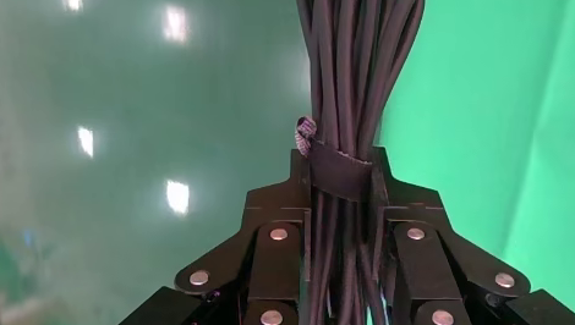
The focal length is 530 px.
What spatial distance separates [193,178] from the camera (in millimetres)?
597

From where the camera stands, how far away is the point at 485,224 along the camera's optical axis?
0.382 meters

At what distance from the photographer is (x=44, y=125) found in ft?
2.650

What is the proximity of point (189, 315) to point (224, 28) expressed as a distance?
1.377 feet

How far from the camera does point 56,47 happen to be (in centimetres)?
70.4

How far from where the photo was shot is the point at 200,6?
1.638ft

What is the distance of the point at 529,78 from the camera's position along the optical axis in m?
0.329

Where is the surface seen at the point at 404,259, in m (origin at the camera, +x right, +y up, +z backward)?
(0.025, -0.020, -0.111)

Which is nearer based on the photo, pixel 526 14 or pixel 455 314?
pixel 455 314

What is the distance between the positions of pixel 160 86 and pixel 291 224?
0.485m

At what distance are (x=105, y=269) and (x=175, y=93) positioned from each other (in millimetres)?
391

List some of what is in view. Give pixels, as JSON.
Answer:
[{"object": "data cable", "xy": [356, 17]}]

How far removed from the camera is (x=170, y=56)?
1.813 feet

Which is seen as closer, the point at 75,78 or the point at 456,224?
the point at 456,224

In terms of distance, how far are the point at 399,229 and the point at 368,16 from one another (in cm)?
5.7

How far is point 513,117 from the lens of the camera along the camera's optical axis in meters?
0.343

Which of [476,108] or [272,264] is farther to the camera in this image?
[476,108]

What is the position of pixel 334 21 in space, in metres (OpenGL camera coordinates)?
(0.013, 0.038, -0.142)
